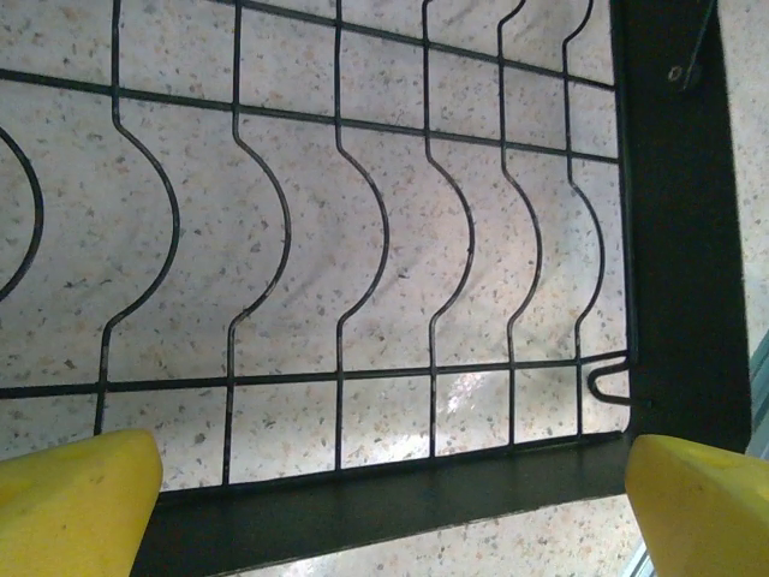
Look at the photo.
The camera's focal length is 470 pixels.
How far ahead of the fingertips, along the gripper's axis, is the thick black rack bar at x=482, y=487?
Projected onto the approach axis, the distance from the fingertips to the thick black rack bar at x=482, y=487 comes to 0.051 m.

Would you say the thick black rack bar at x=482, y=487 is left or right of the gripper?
Relative to the end effector, the thick black rack bar at x=482, y=487 falls on the right.

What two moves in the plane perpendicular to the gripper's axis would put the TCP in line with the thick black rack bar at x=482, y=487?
The alignment correction needed for the thick black rack bar at x=482, y=487 in the gripper frame is 0.033 m to the right and 0.068 m down.

